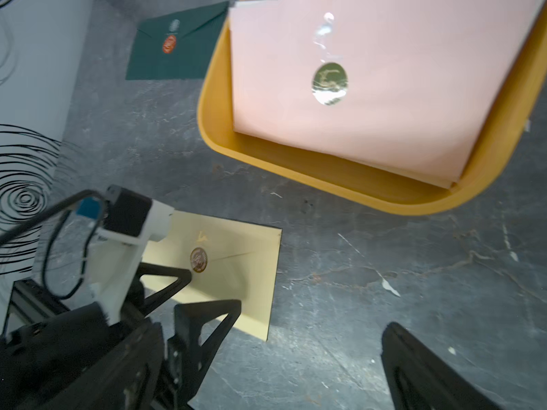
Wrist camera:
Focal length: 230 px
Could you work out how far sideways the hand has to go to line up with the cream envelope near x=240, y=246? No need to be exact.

My estimate is 0.04 m left.

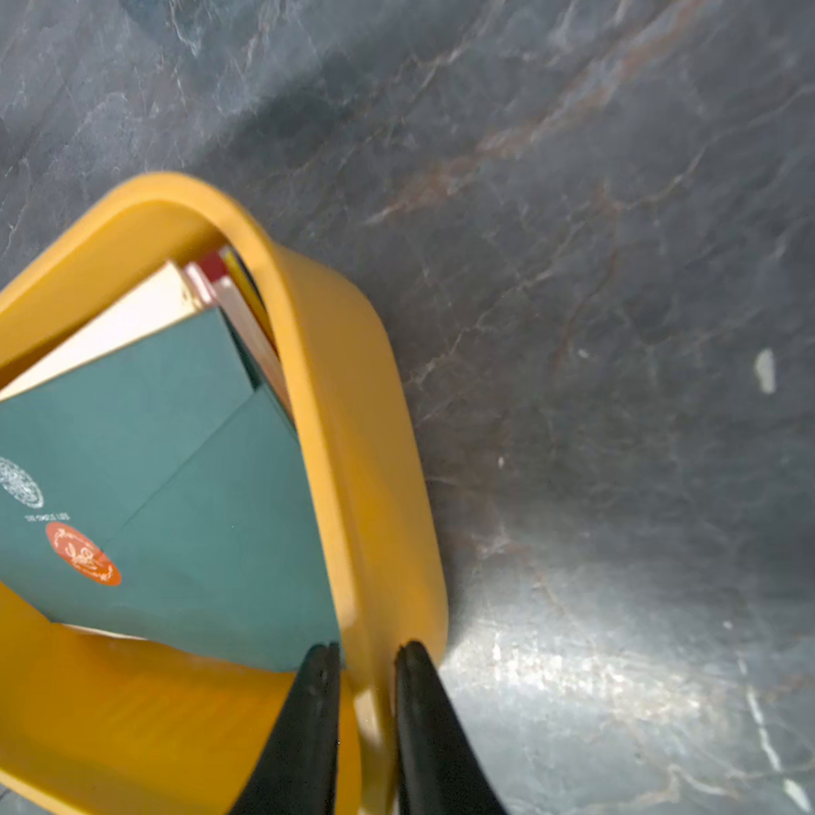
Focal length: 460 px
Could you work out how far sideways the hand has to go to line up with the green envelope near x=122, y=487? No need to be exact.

My estimate is 0.08 m left.

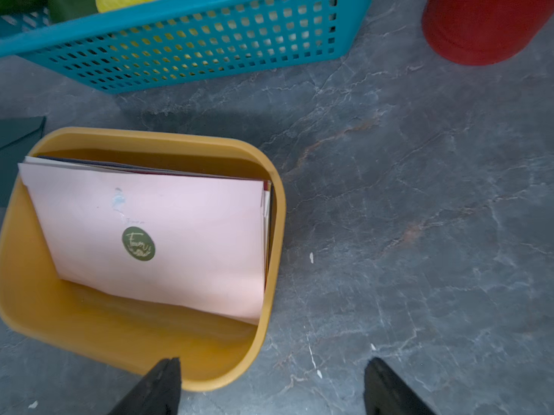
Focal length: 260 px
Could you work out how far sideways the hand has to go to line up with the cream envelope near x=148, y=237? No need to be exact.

My estimate is 0.10 m left.

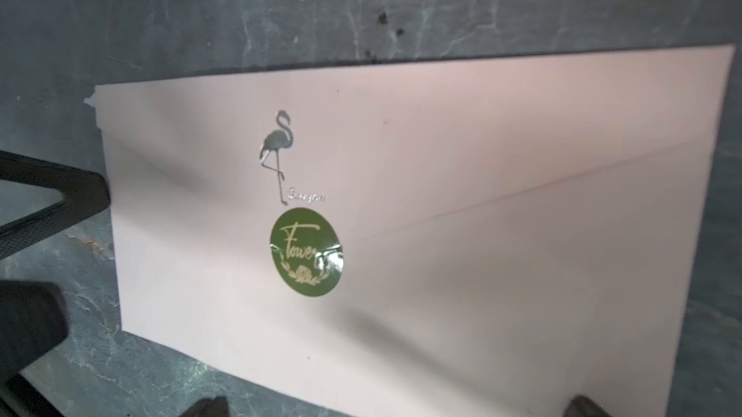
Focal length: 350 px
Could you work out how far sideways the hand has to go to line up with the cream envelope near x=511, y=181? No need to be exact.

My estimate is 0.03 m right.

